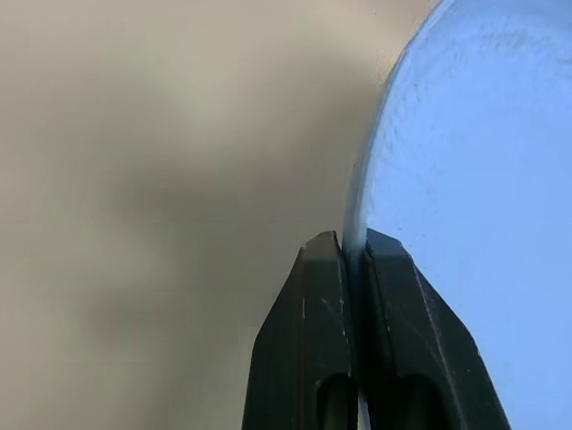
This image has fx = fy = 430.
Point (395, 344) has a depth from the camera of 0.063 m.
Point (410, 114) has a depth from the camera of 0.118 m.
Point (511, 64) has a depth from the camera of 0.144 m.
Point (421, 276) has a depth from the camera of 0.074 m.
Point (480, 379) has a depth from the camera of 0.061 m.
